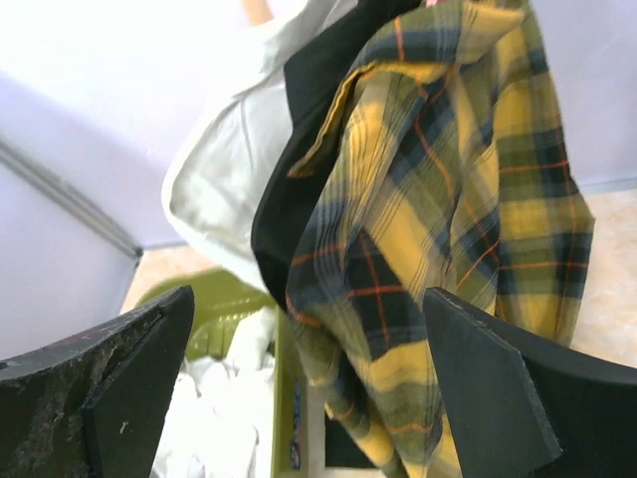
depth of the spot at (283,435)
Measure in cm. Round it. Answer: approximately 49 cm
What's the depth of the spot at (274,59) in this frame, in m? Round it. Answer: approximately 0.31 m
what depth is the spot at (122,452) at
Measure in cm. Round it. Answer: approximately 9 cm
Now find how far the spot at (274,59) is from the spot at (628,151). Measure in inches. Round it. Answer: approximately 25 in
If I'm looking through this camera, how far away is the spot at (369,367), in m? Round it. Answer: approximately 0.23 m
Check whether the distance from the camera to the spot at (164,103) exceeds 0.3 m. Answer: yep
